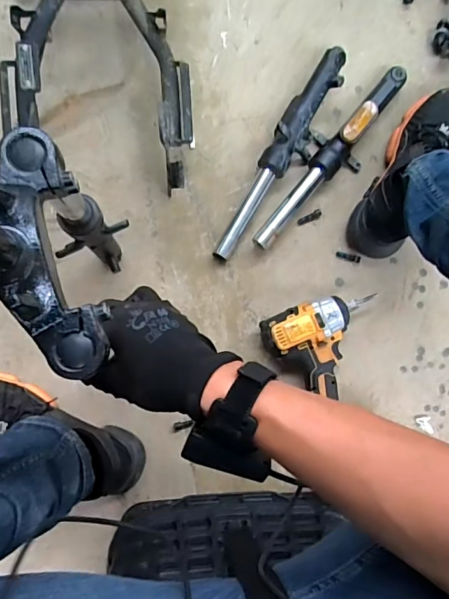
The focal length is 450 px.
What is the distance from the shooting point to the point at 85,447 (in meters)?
0.542

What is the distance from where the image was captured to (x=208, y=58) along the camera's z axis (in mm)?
711

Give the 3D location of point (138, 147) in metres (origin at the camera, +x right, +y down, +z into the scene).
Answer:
(-0.131, -0.232, 0.695)

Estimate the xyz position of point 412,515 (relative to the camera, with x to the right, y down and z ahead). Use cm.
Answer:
(11.0, 12.6, 26.5)

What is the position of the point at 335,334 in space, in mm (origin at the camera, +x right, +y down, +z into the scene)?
(156, 49, 638)

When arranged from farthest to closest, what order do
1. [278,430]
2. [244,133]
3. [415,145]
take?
1. [244,133]
2. [415,145]
3. [278,430]

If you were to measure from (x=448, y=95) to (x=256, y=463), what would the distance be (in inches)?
23.87

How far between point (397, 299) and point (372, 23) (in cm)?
45.0

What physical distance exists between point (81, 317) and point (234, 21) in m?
0.622

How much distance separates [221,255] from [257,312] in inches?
4.01

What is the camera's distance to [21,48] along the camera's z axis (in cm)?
58.6

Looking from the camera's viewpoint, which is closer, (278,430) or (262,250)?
(278,430)

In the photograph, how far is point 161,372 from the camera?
0.331m

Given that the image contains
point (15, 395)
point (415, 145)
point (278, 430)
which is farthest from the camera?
point (415, 145)

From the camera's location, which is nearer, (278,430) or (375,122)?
(278,430)

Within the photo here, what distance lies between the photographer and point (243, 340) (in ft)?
2.224

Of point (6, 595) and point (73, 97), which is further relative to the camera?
point (73, 97)

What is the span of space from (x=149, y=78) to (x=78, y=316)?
20.58 inches

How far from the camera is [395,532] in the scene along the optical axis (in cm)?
27.8

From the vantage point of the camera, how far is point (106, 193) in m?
0.686

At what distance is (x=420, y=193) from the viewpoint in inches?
22.47

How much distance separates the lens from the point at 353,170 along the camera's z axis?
0.712 m

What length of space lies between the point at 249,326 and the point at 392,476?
0.418 m
